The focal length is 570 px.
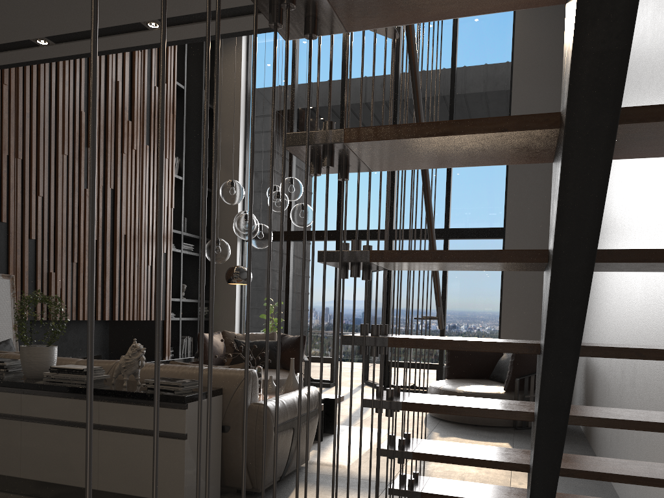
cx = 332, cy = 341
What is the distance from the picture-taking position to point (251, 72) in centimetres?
958

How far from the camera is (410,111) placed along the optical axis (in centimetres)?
875

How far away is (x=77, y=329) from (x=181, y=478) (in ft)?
15.6

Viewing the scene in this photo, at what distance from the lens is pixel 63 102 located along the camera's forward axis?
20.2 feet

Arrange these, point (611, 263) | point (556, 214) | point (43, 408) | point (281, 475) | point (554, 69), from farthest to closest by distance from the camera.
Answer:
point (554, 69) > point (281, 475) > point (43, 408) > point (611, 263) > point (556, 214)

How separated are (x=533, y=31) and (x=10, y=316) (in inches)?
299

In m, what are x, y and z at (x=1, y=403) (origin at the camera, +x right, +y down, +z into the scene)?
(-2.03, 0.38, 3.48)

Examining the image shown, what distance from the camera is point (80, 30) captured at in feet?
10.0

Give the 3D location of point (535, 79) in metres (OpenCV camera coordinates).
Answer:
(2.84, -3.65, 7.92)

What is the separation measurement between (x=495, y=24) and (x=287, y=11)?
28.6 ft

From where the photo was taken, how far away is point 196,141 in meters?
9.10

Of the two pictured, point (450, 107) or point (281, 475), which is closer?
point (281, 475)

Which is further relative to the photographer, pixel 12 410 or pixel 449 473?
pixel 449 473

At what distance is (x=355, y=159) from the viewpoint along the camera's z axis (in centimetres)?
129

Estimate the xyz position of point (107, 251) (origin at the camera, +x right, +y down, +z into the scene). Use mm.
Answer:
(-2724, -1093, 6880)

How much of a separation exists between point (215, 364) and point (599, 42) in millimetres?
6843

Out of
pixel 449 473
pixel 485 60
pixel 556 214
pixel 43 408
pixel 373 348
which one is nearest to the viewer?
pixel 556 214

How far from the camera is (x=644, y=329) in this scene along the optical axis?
3304 mm

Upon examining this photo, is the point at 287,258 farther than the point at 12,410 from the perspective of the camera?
Yes

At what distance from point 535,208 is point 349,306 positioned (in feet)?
63.6

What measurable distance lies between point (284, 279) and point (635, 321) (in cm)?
659

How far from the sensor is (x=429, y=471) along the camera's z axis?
14.1ft

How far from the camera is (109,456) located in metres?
3.24
